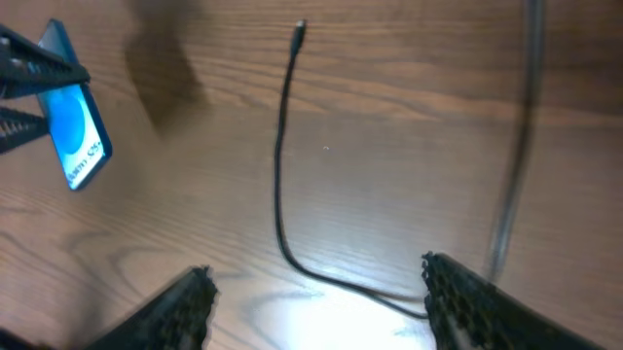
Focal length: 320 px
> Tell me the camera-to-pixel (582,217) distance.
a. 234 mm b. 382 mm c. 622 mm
a
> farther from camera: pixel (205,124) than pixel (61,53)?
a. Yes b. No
a
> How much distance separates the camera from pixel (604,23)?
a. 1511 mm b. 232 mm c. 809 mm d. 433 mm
b
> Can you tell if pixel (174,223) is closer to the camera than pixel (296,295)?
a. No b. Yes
a
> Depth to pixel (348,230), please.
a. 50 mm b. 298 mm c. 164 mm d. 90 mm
b
